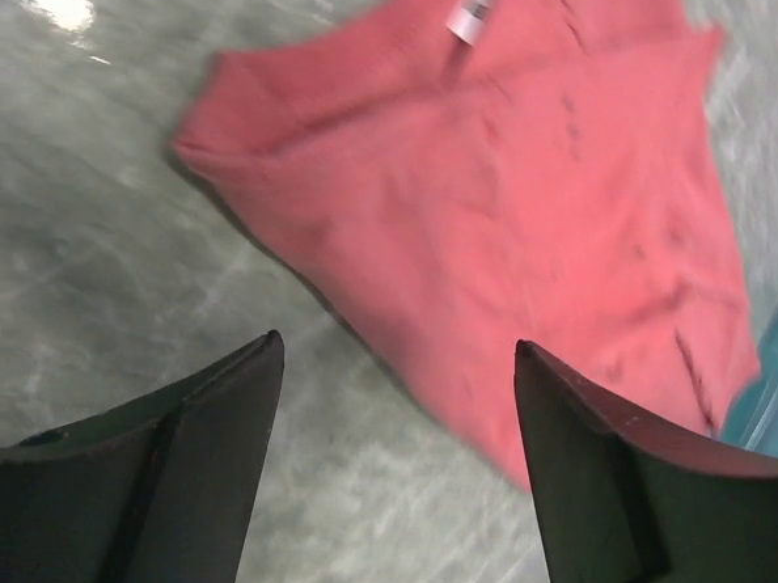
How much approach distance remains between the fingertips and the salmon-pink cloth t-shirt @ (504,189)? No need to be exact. 10cm
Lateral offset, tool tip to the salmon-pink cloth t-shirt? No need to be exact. Right 4cm
